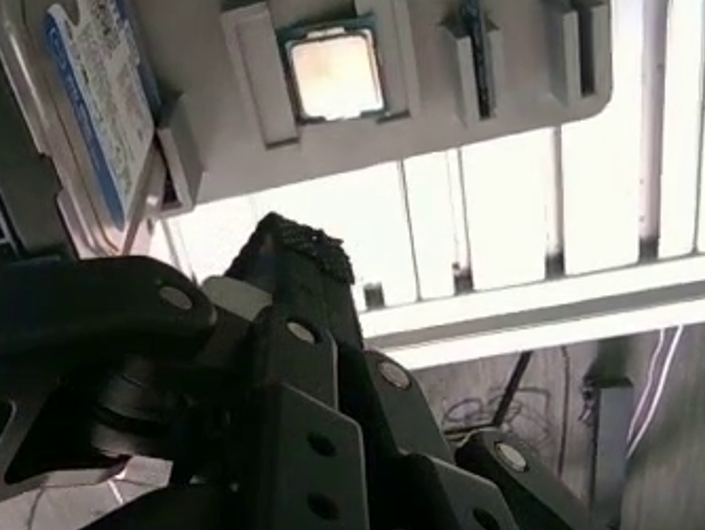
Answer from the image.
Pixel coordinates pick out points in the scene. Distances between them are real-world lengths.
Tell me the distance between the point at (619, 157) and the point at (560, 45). 0.070 meters
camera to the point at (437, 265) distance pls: 0.378 meters
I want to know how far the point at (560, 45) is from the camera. 0.311 meters
